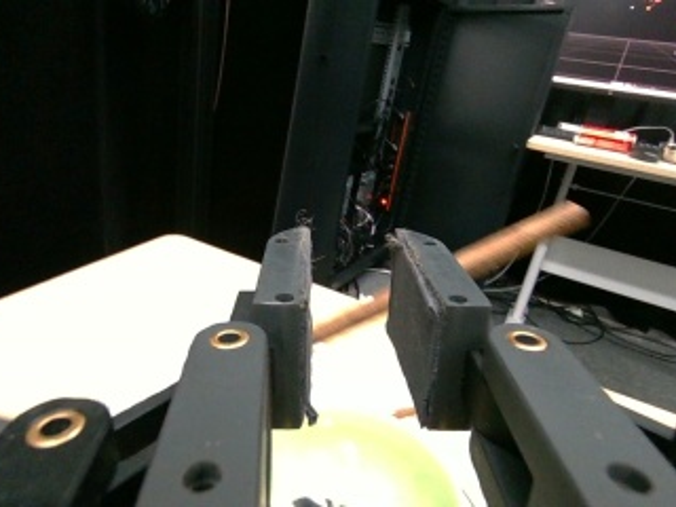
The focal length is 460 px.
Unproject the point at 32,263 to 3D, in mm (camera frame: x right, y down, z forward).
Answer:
(-798, 25, 1150)

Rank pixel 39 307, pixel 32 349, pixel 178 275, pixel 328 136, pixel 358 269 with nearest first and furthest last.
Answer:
pixel 32 349 → pixel 39 307 → pixel 178 275 → pixel 328 136 → pixel 358 269

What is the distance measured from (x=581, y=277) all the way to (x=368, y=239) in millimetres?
809

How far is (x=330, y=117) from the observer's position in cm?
149.8

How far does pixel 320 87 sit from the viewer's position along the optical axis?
1.47 metres

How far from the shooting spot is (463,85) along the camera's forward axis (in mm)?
1706

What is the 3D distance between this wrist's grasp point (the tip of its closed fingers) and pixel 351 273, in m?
1.73

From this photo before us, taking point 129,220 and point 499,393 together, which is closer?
point 499,393

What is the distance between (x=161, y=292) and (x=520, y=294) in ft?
5.16

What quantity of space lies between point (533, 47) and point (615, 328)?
1180mm

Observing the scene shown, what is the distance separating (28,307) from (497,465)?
51.3 cm

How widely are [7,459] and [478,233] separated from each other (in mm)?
1710

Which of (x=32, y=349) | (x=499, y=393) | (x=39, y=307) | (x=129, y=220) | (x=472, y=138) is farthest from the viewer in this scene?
(x=472, y=138)

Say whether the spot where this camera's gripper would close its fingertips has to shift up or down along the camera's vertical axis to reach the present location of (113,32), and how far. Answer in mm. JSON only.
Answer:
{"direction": "up", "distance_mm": 570}

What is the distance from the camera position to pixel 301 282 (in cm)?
8.2

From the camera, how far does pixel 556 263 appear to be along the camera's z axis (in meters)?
1.73

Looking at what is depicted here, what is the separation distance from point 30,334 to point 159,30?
110.5cm

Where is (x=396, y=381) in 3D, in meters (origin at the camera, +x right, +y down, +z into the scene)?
(0.054, 0.120, 0.433)

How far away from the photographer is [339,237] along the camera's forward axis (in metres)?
1.76

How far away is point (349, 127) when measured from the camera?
4.879 feet

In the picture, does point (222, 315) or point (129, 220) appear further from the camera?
point (129, 220)

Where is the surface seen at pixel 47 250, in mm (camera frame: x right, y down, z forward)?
(-773, -9, 1174)

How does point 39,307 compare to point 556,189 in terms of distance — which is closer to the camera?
point 39,307

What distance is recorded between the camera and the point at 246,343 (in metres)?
0.07

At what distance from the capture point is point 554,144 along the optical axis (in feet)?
4.40

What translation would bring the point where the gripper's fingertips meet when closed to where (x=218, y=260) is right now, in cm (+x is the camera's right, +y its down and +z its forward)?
(-16.2, 0.3, 49.2)

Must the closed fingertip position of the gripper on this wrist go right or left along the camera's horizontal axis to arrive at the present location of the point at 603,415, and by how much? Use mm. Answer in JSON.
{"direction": "right", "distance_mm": 29}
